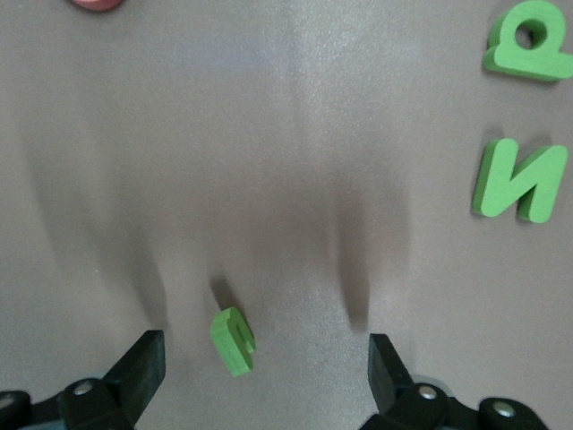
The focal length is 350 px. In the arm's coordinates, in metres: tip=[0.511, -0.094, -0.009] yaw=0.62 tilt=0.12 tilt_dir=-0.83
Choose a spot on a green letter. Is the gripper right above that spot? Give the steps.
Green letter: pixel (231, 335)
Where the gripper would land: (267, 350)
Gap right in the picture ~ -0.012 m
Gap up in the picture ~ 0.021 m
Picture right, in the arm's axes = (cos(yaw), sin(yaw)) = (cos(0.62), sin(0.62)) = (0.814, 0.581)
Picture up, in the arm's axes = (-sin(yaw), cos(yaw)) = (-0.581, 0.814)
Move = gap right * picture right + gap up * picture up = -0.012 * (0.814, 0.581) + 0.021 * (-0.581, 0.814) = (-0.022, 0.010) m
Target = tip + move = (0.511, -0.094) + (-0.022, 0.010) = (0.489, -0.084) m
Length of the move = sqrt((-0.022)**2 + 0.010**2) = 0.024 m
Lined up (within 0.02 m)? 0.024 >= 0.02, so no
